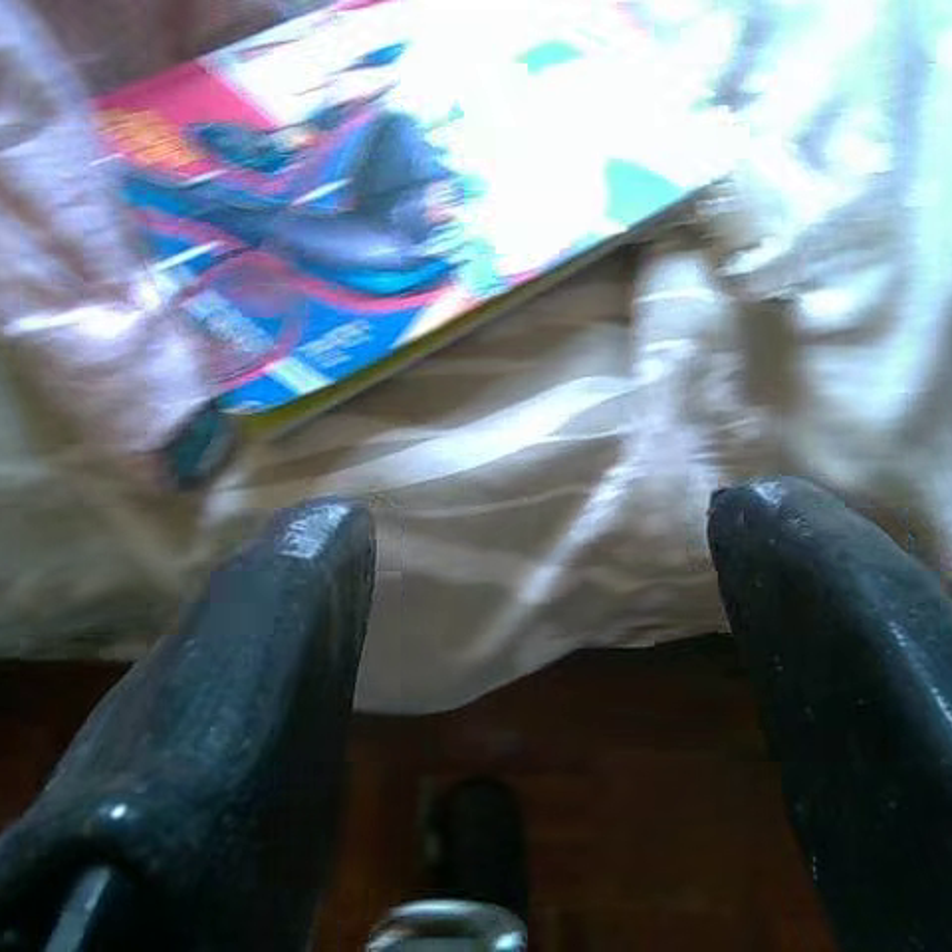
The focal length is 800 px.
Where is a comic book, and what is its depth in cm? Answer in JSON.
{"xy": [361, 177], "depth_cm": 30.4}
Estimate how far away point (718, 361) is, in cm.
29.8
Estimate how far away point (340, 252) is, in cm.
29.7
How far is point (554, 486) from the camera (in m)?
0.300
